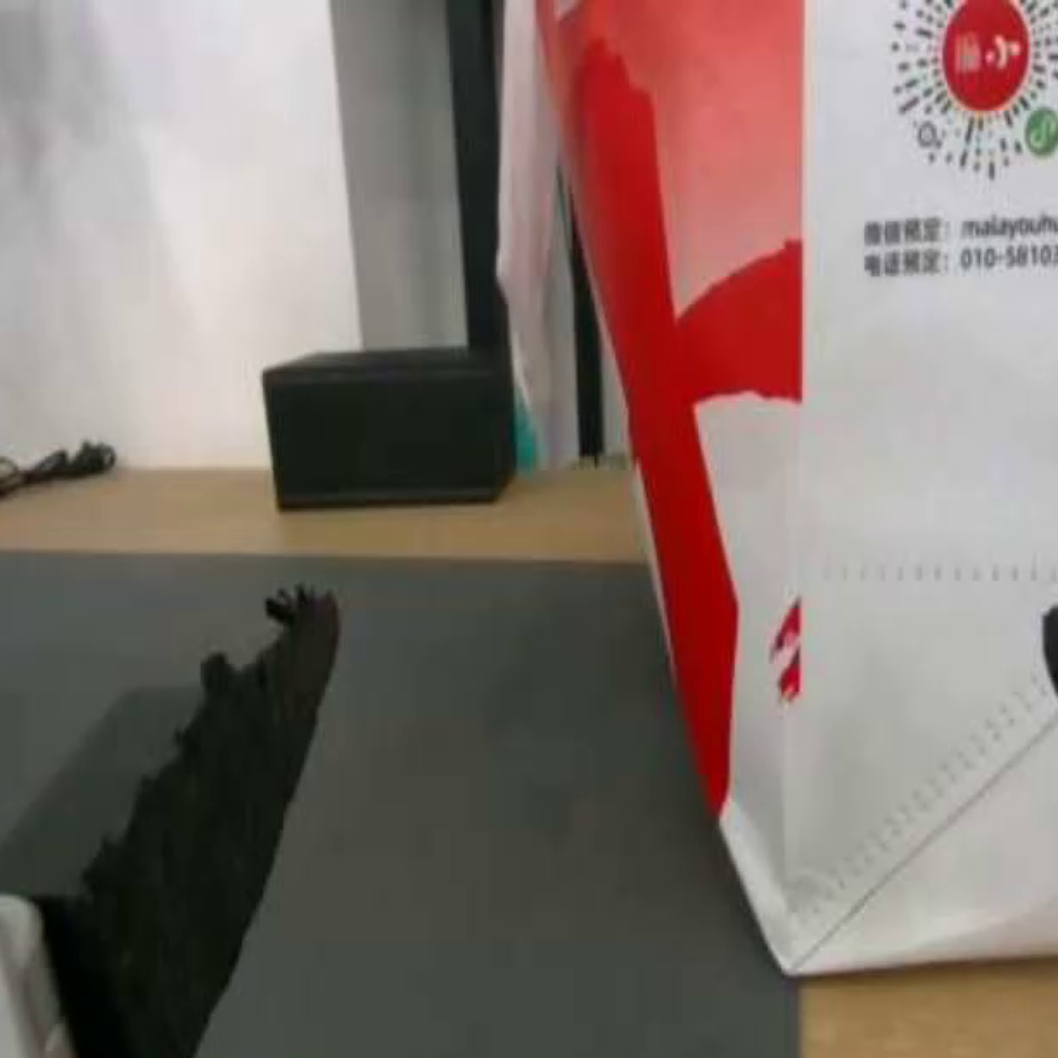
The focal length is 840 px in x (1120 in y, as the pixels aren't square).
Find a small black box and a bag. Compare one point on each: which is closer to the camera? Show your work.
Small black box: at (376, 426), depth ≈ 72.7 cm
Bag: at (1015, 308), depth ≈ 21.3 cm
Comparison: 21.3 < 72.7
Closer: bag
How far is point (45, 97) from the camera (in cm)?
87.3
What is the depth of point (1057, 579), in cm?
22.3
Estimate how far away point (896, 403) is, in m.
0.220
